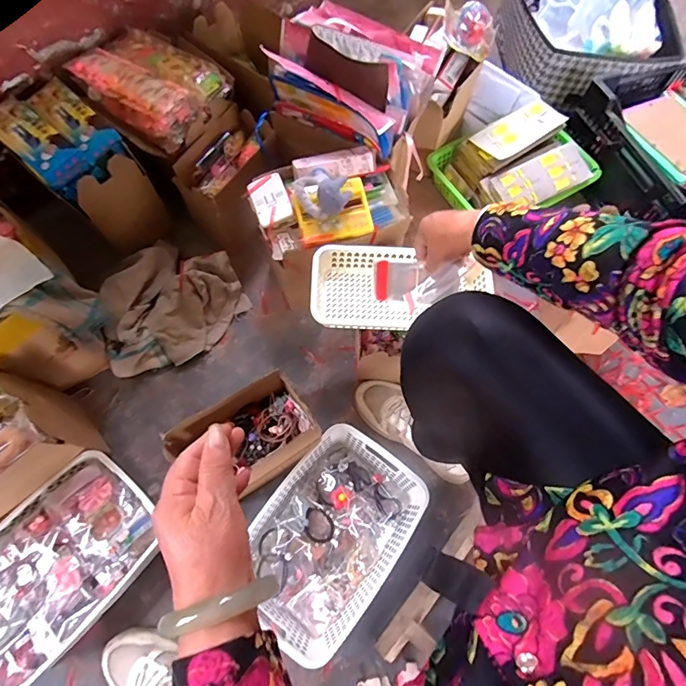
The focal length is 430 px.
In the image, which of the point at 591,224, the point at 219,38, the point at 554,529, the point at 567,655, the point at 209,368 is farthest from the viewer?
the point at 219,38

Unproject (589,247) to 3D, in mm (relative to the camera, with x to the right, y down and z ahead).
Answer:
(208, -80, 366)

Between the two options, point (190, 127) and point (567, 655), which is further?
point (190, 127)

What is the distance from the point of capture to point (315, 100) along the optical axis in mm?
707

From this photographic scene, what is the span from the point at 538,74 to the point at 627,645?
1159 mm

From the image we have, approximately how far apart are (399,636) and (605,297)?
577 mm

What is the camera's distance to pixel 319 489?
0.726 metres

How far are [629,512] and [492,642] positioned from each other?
0.101 metres

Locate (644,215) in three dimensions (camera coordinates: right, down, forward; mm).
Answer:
(629, -267, 906)

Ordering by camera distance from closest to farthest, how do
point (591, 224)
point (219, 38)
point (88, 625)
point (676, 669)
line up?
point (676, 669) < point (591, 224) < point (88, 625) < point (219, 38)

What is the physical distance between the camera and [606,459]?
361mm

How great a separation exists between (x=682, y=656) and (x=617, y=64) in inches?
46.03

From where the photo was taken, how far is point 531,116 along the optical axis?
0.944 meters

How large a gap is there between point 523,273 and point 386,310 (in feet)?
0.864

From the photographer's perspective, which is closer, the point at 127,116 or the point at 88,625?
the point at 88,625

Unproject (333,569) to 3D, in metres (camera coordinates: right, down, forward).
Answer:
(-0.016, 0.356, 0.680)

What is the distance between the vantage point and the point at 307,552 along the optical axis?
681 mm

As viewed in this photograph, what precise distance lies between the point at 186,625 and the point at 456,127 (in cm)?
122.2

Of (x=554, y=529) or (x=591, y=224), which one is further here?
(x=591, y=224)

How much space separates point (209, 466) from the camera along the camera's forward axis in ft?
0.969

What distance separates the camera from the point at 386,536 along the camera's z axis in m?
0.687

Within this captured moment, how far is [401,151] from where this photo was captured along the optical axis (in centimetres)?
81.8

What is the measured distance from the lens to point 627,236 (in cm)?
34.3
